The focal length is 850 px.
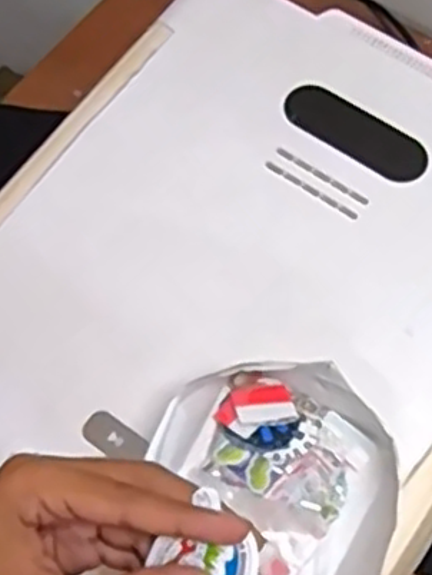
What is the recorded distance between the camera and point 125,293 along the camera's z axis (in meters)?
0.645

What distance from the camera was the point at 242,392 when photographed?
1.893ft

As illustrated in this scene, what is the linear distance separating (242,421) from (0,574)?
10.24 inches

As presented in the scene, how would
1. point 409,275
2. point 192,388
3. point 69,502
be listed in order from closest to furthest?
point 69,502
point 192,388
point 409,275

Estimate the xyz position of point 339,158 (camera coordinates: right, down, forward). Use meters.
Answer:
(0.097, -0.102, 0.677)

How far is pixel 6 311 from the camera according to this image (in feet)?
2.088

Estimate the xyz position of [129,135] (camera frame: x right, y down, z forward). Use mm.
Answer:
(-69, -121, 676)

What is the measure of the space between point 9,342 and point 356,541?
11.32 inches

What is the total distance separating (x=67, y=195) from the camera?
2.169 ft

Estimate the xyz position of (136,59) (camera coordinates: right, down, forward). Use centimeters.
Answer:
(-6.7, -19.2, 71.8)

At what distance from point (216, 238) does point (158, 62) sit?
16.7 cm

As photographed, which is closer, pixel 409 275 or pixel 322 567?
pixel 322 567

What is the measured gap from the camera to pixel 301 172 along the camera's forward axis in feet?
2.188

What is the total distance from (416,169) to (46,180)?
0.289 m

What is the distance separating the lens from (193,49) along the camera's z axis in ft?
2.337

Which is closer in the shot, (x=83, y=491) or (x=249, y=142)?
(x=83, y=491)

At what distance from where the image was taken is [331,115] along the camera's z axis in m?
0.691

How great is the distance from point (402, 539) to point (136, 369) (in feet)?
0.724

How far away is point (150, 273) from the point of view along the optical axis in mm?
649

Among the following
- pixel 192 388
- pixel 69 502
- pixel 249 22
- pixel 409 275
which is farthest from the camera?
pixel 249 22

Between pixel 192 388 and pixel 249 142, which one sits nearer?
pixel 192 388

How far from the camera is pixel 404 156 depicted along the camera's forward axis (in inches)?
26.50

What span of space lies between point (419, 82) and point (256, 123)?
0.459ft
